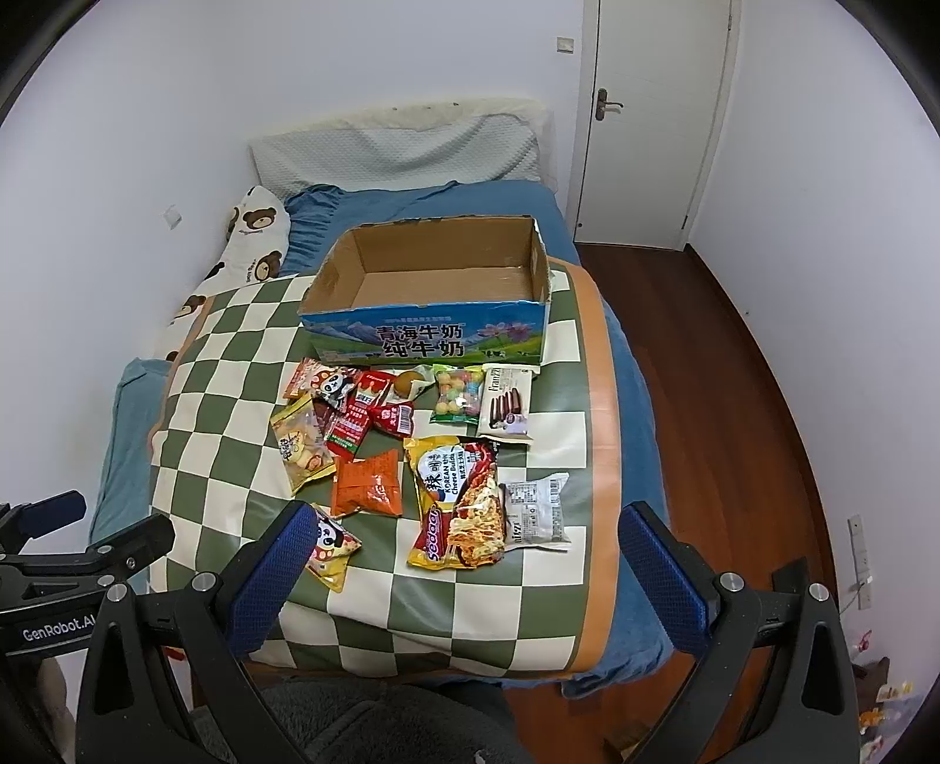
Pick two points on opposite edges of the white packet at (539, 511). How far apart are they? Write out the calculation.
Real size ≈ 6.7 cm
Opposite edges: (505, 513), (562, 511)
Apparent size = √((562 − 505)² + (513 − 511)²) = 57 px
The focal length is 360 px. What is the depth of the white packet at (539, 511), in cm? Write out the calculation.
Depth = focal length × real size / apparent size = 360 × 6.7 / 57 = 42.3 cm
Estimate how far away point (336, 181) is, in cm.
153.1
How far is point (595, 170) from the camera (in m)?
1.61
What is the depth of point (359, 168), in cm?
148.9
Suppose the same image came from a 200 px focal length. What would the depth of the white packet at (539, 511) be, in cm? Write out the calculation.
Depth = focal length × real size / apparent size = 200 × 6.7 / 57 = 23.5 cm
